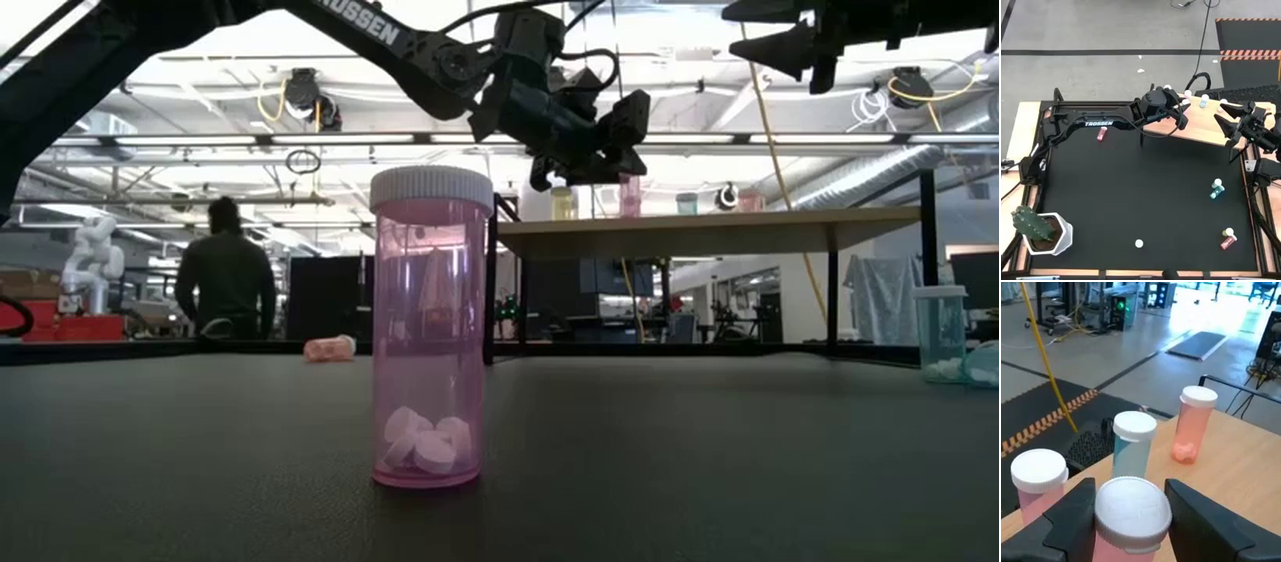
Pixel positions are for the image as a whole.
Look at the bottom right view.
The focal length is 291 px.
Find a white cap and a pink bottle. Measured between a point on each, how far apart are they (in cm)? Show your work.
White cap: at (1132, 512), depth: about 9.1 cm
Pink bottle: at (1038, 483), depth: about 13.2 cm
Difference across the image: about 3.9 cm
Depth difference = 13.2 - 9.1 = 4.1 cm
Total distance = sqrt(difference across the image^2 + depth difference^2) = sqrt(3.9^2 + 4.1^2) = 5.7 cm
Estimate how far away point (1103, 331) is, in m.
4.175
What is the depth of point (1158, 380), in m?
2.887
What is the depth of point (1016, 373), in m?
2.823
